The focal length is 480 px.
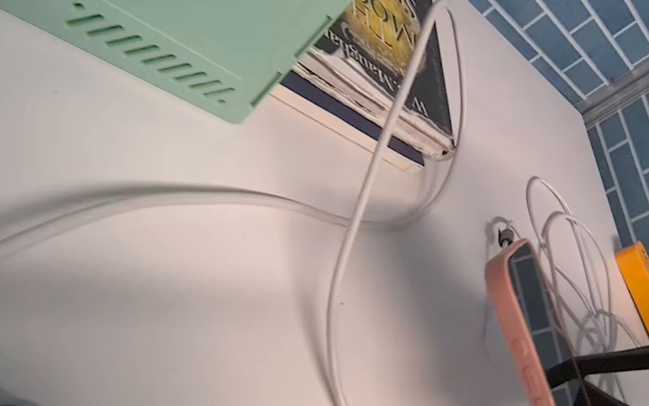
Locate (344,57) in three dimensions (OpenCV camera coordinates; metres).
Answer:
(0.015, -0.073, 0.289)

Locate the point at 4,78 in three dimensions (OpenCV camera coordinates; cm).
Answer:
(-10.4, -3.7, 20.8)

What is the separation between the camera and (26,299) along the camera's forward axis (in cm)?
17.7

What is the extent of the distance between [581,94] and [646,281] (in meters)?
0.33

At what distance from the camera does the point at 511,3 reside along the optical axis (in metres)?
0.60

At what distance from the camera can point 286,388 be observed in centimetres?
21.1

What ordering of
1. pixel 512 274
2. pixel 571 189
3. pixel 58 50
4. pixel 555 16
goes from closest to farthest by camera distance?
pixel 512 274 < pixel 58 50 < pixel 571 189 < pixel 555 16

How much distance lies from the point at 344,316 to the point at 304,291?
0.082ft

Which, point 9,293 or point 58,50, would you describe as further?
point 58,50

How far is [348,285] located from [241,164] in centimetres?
7.6

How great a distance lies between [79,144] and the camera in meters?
0.21

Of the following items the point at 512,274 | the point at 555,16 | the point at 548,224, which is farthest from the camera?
the point at 555,16

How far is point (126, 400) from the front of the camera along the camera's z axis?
17.7 cm

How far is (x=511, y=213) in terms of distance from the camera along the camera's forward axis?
424 mm

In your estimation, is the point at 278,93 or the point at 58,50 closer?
the point at 58,50

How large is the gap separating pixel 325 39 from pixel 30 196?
15.8 cm

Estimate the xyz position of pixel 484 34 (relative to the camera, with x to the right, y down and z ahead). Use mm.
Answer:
(182, -175, 548)

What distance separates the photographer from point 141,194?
0.22 meters

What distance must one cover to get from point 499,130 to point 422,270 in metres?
0.24

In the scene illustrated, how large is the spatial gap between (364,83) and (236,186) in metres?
0.10

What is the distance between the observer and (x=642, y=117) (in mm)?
709

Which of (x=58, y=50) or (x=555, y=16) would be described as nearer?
(x=58, y=50)

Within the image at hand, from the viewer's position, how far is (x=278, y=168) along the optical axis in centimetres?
26.7
